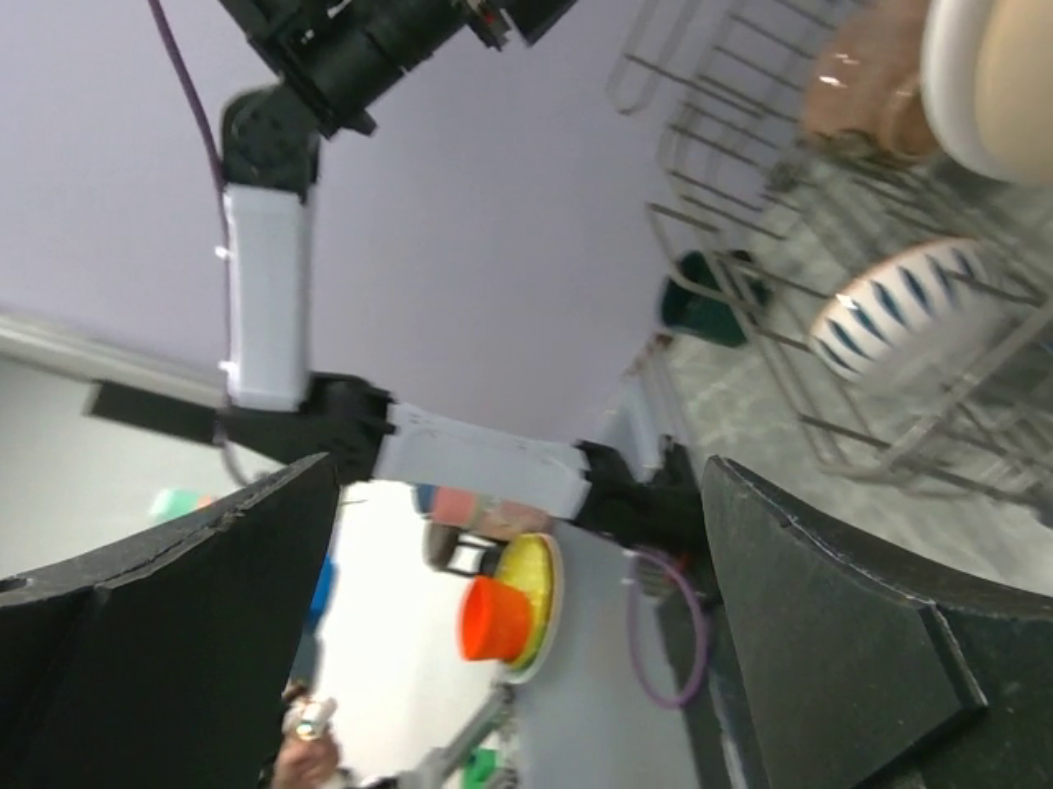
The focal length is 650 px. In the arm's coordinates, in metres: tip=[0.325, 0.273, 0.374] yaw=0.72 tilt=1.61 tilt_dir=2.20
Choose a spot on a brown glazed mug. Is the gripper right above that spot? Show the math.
Brown glazed mug: at (864, 110)
Where the gripper would land: right of the picture
Gap right in the picture: about 0.052 m (measured parallel to the ground, though from here the point appears left of the landing spot)
Gap up in the picture: about 0.358 m
Picture right, in the arm's axes = (cos(yaw), sin(yaw)) = (cos(0.72), sin(0.72)) = (0.752, 0.659)
Picture up, in the arm's axes = (-sin(yaw), cos(yaw)) = (-0.659, 0.752)
Move = gap right * picture right + gap up * picture up = 0.052 * (0.752, 0.659) + 0.358 * (-0.659, 0.752) = (-0.197, 0.303) m
New position = tip + move = (0.325, 0.273) + (-0.197, 0.303) = (0.128, 0.576) m
Distance to move = sqrt((-0.197)^2 + 0.303^2) = 0.361 m
Lined up (within 0.02 m)? 0.361 >= 0.02, so no
